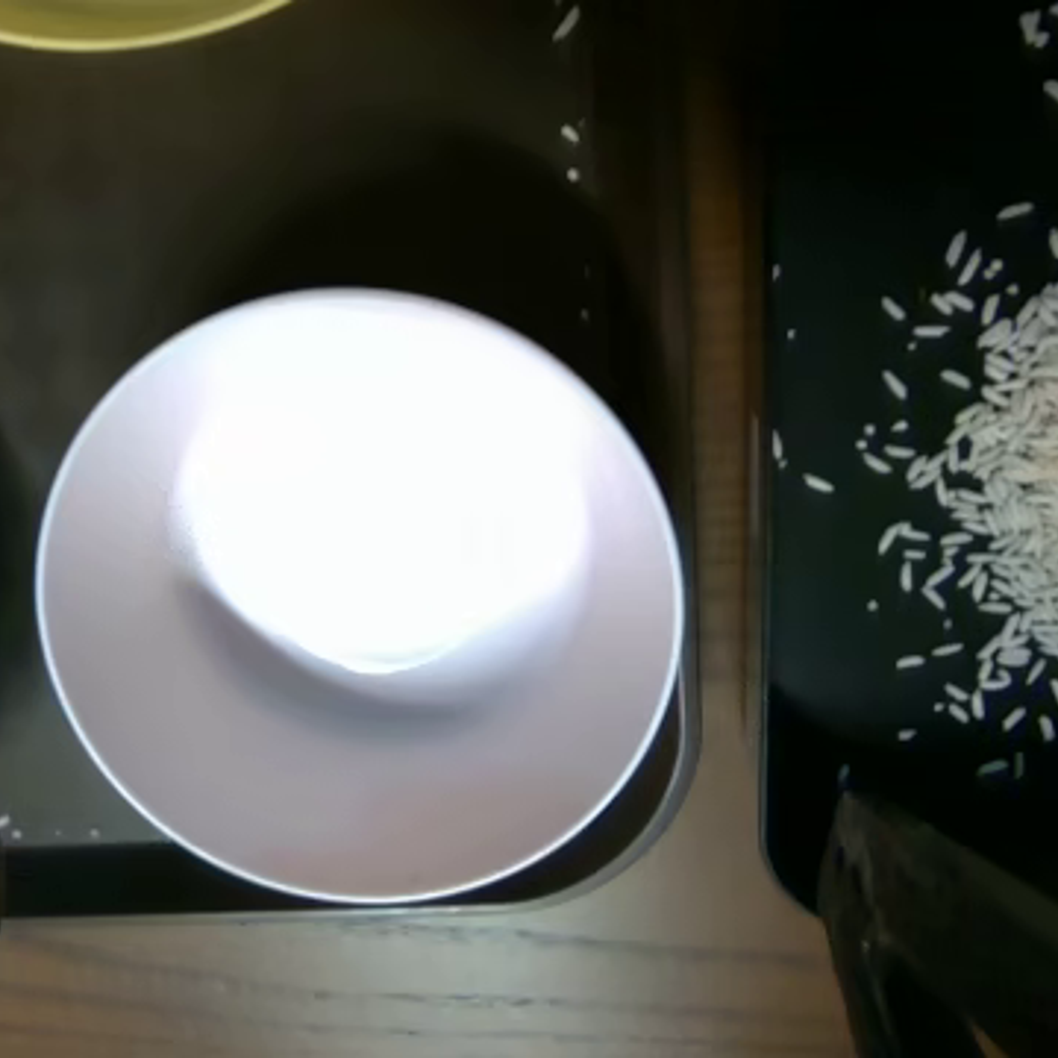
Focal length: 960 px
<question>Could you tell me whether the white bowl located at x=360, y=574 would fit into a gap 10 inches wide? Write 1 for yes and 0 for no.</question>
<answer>1</answer>
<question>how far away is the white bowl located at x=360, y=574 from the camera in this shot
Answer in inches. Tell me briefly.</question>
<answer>About 8.7 inches.</answer>
